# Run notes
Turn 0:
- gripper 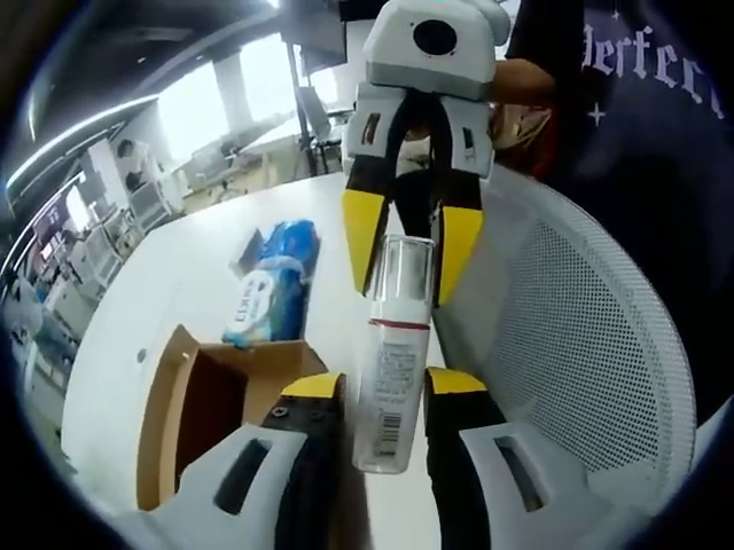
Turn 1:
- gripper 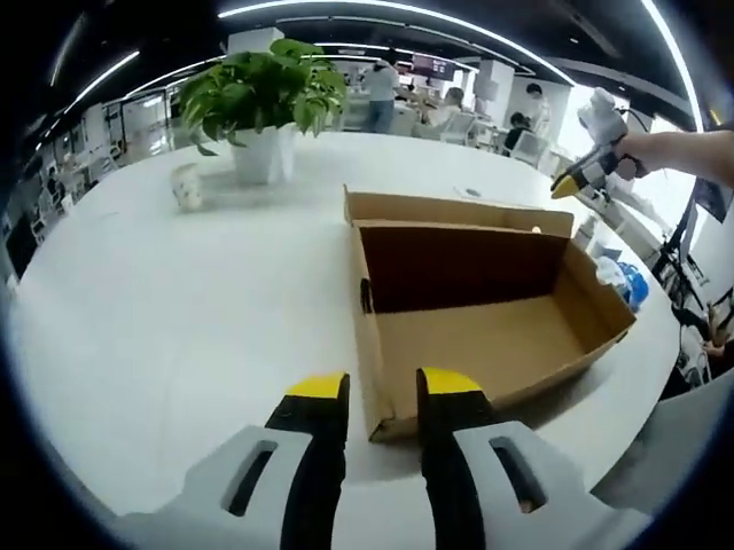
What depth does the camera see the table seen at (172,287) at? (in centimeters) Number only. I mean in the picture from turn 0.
46.2
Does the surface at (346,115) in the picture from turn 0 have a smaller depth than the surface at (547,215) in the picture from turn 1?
no
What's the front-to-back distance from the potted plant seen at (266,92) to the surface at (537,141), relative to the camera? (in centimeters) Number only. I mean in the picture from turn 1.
181.7
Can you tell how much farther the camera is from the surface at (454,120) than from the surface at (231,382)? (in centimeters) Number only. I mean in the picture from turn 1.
217.8
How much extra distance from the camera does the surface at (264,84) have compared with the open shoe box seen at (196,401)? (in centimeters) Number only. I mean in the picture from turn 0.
316.4
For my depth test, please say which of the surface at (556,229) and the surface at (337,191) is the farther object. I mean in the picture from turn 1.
surface at (337,191)
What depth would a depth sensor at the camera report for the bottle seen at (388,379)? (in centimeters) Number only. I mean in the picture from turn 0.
9.4
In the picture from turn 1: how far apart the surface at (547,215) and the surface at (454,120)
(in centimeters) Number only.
266.2
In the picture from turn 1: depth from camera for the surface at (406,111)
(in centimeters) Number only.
266.1
